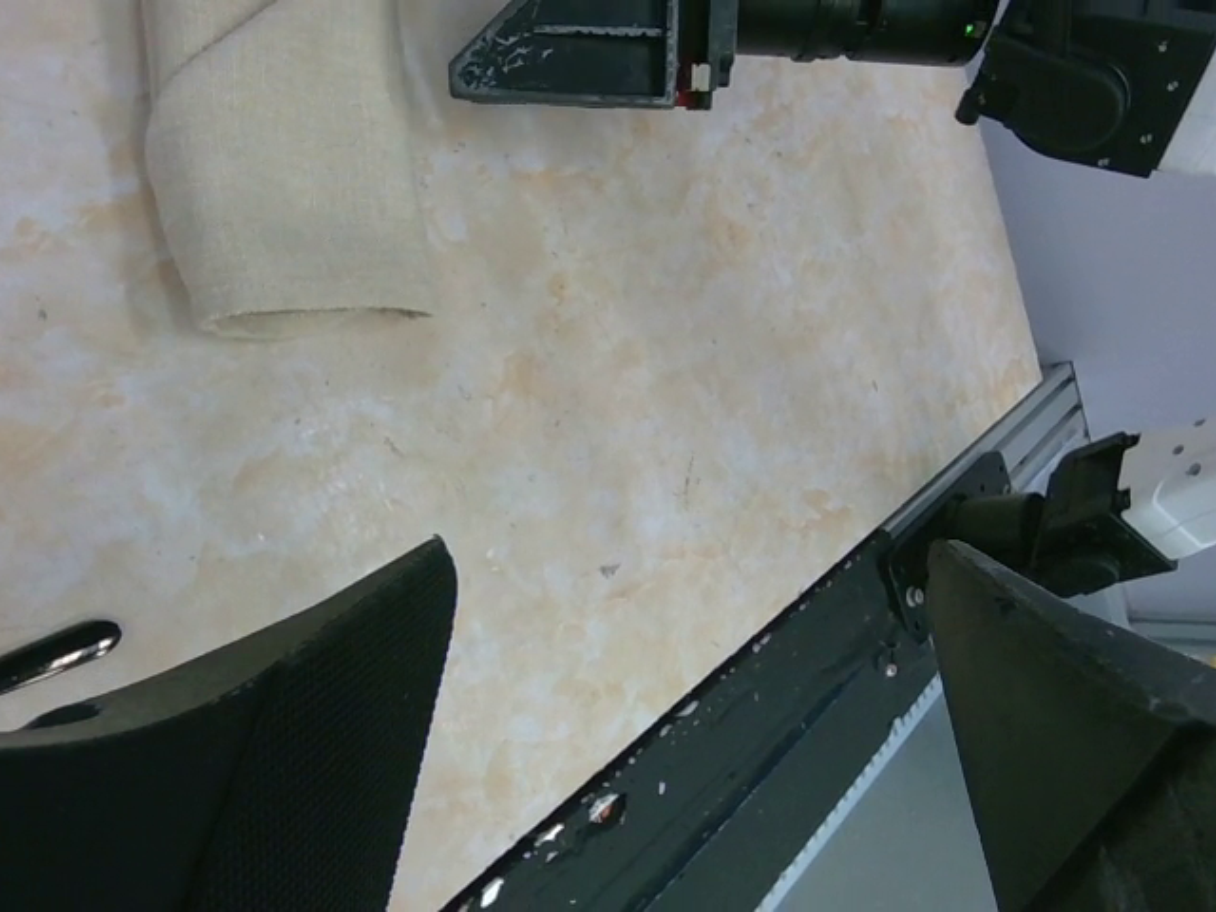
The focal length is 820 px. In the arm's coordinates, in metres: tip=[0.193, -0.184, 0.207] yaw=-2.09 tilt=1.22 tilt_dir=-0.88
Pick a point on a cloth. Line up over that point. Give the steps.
Cloth: at (278, 128)
Spot straight below the gripper: (306, 590)
Error right in the image ~ -0.035 m
Error up in the image ~ 0.147 m
Image right, in the arm's axes = (cos(yaw), sin(yaw)) = (cos(-2.09), sin(-2.09)) = (-0.496, -0.868)
Image up, in the arm's axes = (-sin(yaw), cos(yaw)) = (0.868, -0.496)
Move = error right * image right + error up * image up = -0.035 * (-0.496, -0.868) + 0.147 * (0.868, -0.496) = (0.145, -0.043) m
Target = tip + move = (0.193, -0.184) + (0.145, -0.043) = (0.338, -0.227) m
Distance to move = sqrt(0.145**2 + (-0.043)**2) = 0.151 m
Already lined up (within 0.02 m)? 0.151 >= 0.02, so no
